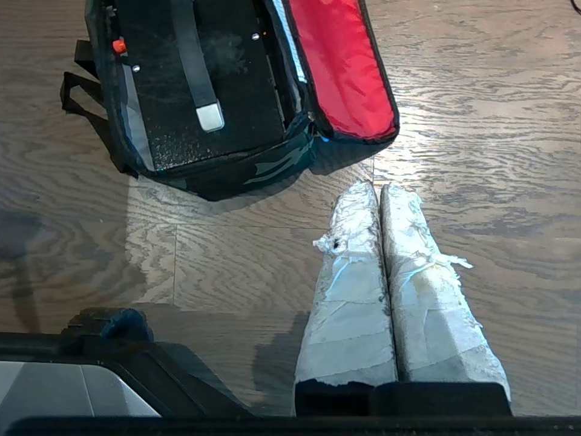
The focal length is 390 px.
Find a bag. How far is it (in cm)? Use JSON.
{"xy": [238, 79], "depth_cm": 44.6}
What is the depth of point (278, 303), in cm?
57.3
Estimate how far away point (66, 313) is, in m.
0.577
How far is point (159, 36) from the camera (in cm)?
44.7
